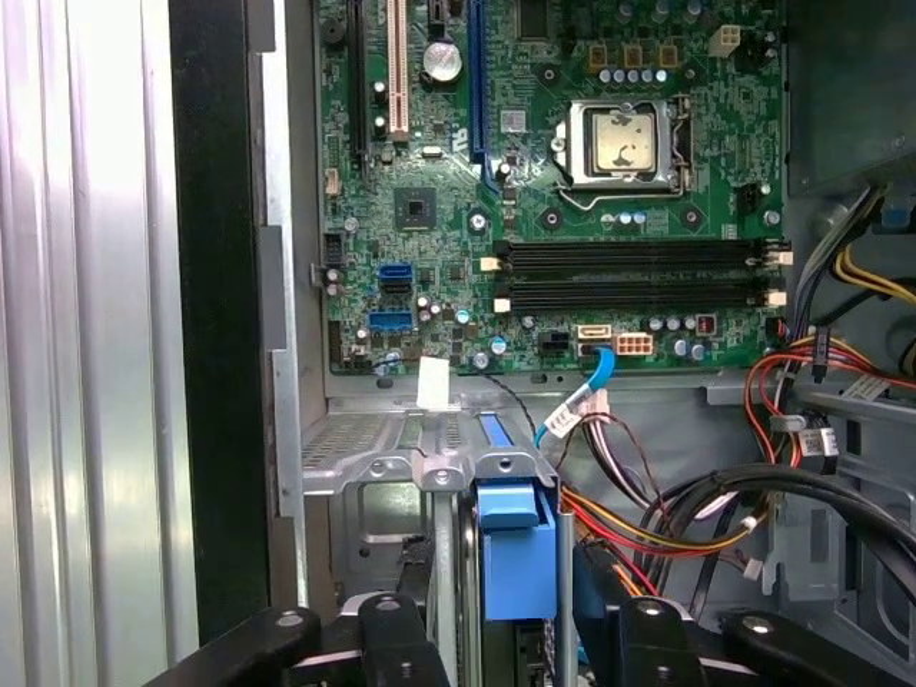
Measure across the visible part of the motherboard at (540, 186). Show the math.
Real size: about 24.2 cm
Edges: (324, 186), (782, 186)
Size in pixels = 782 - 324 = 458 px
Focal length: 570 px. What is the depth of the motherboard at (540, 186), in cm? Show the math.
Depth = focal length * real size / size in pixels = 570 * 24.2 / 458 = 30.1 cm
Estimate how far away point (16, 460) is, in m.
0.308
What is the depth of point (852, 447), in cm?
25.7
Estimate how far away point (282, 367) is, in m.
0.147
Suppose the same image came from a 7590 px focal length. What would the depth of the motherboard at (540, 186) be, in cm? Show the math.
Depth = focal length * real size / size in pixels = 7590 * 24.2 / 458 = 401.0 cm
